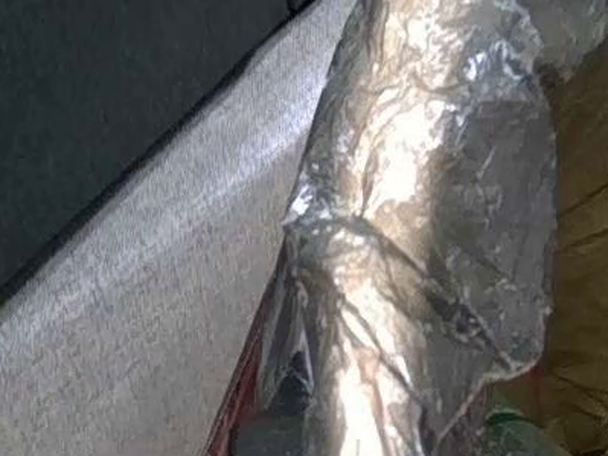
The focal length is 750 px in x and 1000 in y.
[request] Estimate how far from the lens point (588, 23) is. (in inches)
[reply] 5.5
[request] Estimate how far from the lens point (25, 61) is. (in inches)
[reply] 10.6
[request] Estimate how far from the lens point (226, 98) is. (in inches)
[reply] 14.3
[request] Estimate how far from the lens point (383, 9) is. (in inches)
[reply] 5.1
